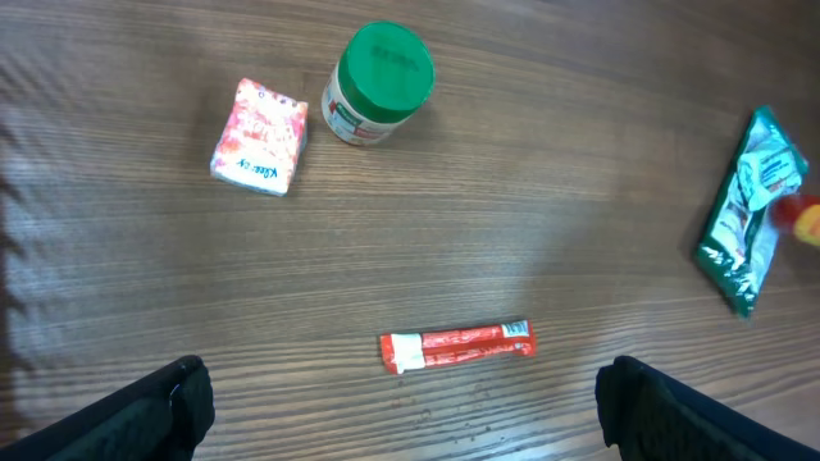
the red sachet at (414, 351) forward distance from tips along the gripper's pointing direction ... 20 cm.
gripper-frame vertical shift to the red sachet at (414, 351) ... 17 cm down.
